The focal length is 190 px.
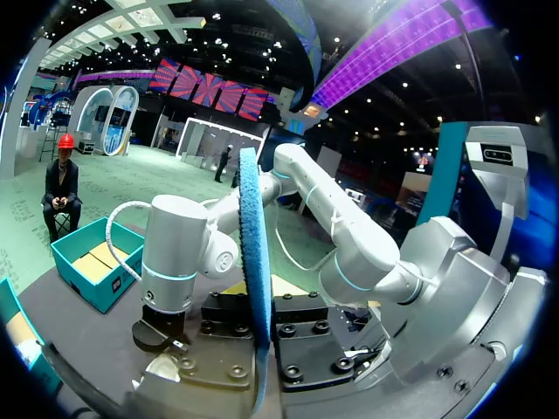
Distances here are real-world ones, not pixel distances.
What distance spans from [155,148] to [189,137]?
5.645 ft

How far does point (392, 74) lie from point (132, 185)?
6.946m

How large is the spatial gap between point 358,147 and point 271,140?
130.79 inches

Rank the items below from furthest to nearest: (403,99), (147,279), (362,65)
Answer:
(403,99) → (362,65) → (147,279)

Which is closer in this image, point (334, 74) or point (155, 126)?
point (334, 74)

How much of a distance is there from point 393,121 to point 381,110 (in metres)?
0.624

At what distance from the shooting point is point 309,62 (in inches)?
142.38

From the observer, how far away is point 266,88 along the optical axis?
6.086 m

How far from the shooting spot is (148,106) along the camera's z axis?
537.9 centimetres

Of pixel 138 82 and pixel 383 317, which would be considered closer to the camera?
pixel 383 317

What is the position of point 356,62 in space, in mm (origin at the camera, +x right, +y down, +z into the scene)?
(1986, -3468, 3006)

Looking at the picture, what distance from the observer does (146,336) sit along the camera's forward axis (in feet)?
0.662

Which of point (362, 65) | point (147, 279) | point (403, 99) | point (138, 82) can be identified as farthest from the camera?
point (138, 82)

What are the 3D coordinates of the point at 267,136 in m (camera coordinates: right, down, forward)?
(-0.194, -2.682, 6.521)

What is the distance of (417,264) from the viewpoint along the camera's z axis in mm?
376

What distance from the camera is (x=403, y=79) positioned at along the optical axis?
9.677 ft

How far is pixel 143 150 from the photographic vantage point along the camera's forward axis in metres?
6.039

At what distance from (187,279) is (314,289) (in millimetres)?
2497

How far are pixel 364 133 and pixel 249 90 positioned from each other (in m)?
4.758

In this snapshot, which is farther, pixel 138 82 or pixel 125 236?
pixel 138 82

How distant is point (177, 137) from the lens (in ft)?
21.449

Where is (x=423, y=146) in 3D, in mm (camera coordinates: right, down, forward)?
(5125, -2135, 4482)

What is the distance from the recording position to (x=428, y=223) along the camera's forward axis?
39.6 centimetres
